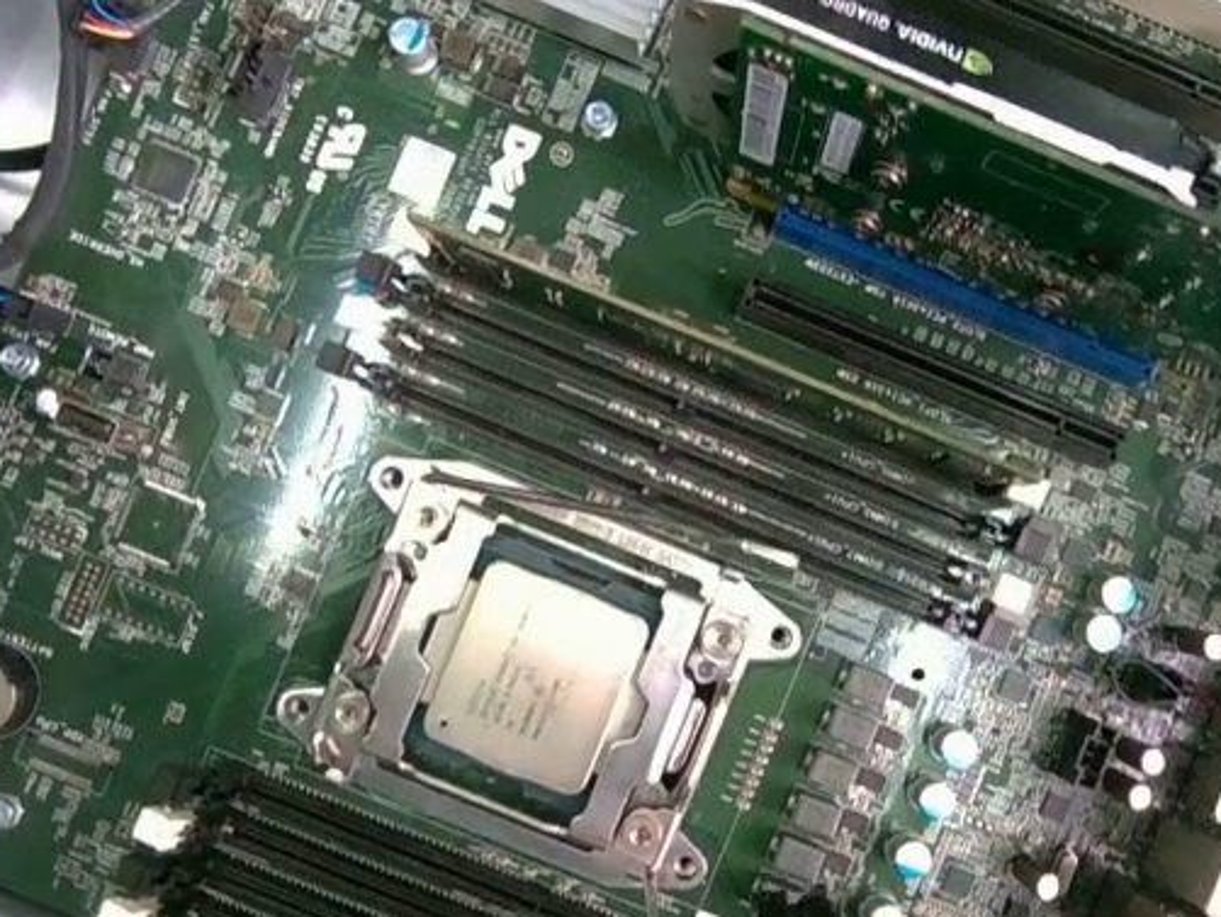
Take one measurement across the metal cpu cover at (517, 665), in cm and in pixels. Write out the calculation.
Real size: about 8.2 cm
Endpoints: (363, 603), (712, 745)
Size in pixels = sqrt((712 - 363)^2 + (745 - 603)^2) = 377 px
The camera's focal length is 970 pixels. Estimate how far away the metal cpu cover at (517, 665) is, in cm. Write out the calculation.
Distance from the camera = focal length * real size / size in pixels = 970 * 8.2 / 377 = 21.1 cm
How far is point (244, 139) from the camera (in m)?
0.214
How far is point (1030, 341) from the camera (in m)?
0.215
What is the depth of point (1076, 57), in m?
0.211
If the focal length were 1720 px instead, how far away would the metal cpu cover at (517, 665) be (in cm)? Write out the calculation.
Distance from the camera = focal length * real size / size in pixels = 1720 * 8.2 / 377 = 37.4 cm
